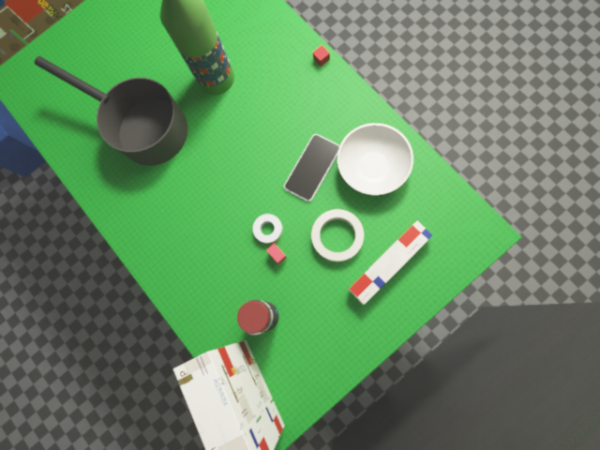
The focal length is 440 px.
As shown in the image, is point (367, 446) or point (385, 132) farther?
point (367, 446)

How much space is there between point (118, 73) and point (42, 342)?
3.728 ft

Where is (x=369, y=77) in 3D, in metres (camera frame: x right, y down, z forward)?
(0.280, -0.592, 1.763)

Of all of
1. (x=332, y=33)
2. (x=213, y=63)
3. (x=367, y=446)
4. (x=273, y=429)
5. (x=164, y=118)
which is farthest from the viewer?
(x=332, y=33)

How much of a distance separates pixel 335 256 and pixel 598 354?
1.557 feet

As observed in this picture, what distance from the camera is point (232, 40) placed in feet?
3.46

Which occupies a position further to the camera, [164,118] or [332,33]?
[332,33]

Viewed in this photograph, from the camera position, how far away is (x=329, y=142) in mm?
977

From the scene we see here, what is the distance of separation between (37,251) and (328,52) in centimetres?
141.1

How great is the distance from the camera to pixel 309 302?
92.0 centimetres

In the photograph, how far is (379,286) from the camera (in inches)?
34.52

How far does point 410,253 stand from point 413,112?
996mm

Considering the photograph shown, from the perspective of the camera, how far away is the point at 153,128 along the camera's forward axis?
102.2 cm

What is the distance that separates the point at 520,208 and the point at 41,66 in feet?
5.07

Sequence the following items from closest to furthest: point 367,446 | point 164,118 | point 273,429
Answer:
point 273,429 < point 164,118 < point 367,446

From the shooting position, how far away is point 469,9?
1787mm

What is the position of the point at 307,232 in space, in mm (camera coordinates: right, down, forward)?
(15, 15, 950)

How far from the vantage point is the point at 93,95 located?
947 millimetres

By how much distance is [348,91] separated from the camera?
39.62 inches

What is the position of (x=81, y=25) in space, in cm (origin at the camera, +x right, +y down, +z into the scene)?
(-54.6, -49.7, 109.8)

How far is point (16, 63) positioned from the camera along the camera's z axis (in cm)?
109.1

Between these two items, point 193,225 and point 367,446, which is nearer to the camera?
point 193,225

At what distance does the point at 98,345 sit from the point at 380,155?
4.241 ft
